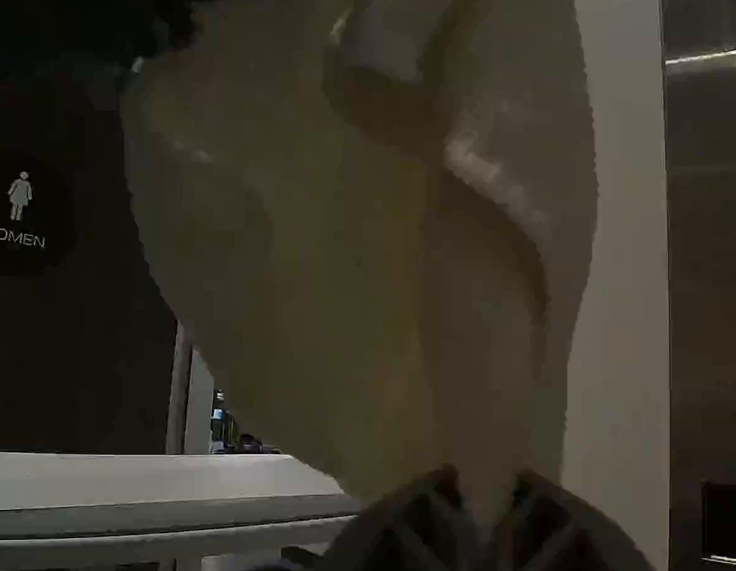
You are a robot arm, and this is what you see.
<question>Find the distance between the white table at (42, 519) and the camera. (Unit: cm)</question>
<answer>42.5</answer>
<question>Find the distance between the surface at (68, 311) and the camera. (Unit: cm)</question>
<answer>161.3</answer>
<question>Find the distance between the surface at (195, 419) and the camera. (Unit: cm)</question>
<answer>181.0</answer>
